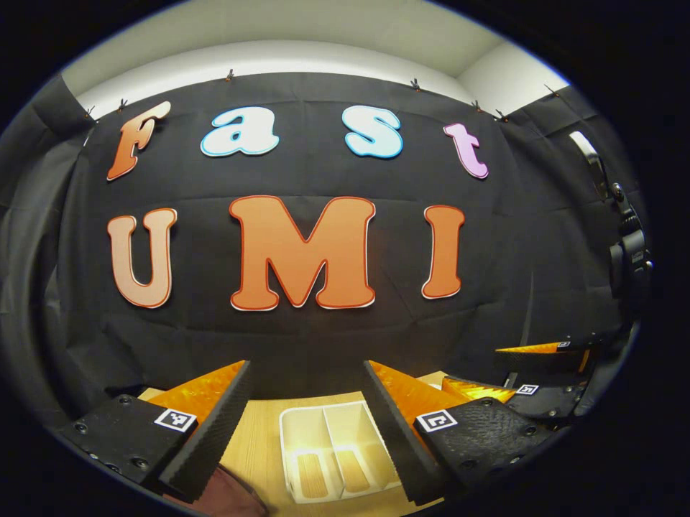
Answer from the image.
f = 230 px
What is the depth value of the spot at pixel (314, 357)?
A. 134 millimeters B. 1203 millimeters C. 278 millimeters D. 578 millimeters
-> D
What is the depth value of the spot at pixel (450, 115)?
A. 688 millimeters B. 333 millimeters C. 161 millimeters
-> A
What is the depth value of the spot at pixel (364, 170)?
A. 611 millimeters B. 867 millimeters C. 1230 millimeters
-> A
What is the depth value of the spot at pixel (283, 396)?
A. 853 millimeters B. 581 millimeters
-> B
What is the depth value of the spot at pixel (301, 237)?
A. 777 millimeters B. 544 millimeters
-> B
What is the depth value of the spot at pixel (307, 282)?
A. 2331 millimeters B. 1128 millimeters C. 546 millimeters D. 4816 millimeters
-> C
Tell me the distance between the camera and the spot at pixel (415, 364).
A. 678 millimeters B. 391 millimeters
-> A
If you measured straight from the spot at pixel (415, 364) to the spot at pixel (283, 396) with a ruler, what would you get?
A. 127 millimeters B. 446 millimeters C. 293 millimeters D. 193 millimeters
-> B
